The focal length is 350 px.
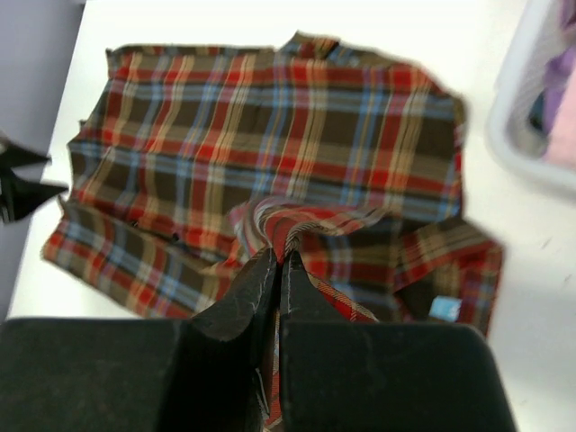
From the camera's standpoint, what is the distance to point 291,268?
0.390 ft

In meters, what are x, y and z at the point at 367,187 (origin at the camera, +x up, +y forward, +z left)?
(0.030, 0.408, -0.083)

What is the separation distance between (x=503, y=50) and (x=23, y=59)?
0.793 m

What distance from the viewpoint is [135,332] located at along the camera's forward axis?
0.109 feet

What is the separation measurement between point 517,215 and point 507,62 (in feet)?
0.497

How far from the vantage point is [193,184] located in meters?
0.483

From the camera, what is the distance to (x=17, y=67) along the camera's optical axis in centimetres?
64.9

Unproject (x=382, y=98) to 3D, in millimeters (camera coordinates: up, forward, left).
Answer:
(132, 405, -99)

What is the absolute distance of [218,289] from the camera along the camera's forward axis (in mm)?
452

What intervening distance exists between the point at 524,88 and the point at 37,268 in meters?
0.781

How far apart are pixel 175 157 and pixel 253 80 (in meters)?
0.151

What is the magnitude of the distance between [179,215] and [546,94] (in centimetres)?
44.3

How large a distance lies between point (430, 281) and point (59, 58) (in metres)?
0.805

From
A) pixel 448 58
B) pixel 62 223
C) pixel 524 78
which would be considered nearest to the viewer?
pixel 524 78

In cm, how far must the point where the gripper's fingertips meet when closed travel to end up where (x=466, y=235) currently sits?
26.3

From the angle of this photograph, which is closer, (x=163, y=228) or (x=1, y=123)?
(x=163, y=228)

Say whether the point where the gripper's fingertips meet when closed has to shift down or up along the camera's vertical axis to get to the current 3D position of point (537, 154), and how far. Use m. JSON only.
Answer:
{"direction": "up", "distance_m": 0.069}

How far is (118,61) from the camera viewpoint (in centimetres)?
60.9

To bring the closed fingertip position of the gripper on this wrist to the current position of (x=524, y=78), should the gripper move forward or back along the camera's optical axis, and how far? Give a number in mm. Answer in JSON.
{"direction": "forward", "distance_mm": 129}

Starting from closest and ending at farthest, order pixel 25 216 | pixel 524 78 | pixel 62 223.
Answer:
pixel 524 78
pixel 25 216
pixel 62 223

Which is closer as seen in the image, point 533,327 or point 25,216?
point 533,327

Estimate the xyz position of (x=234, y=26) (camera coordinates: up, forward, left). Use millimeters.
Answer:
(277, 519, 91)

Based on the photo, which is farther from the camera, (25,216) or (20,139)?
(20,139)

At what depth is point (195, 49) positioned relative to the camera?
0.537m

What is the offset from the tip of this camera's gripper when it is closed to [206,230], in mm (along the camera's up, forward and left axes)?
(-5, 337, 117)

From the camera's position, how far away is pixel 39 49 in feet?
2.211

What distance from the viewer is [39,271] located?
2.102ft
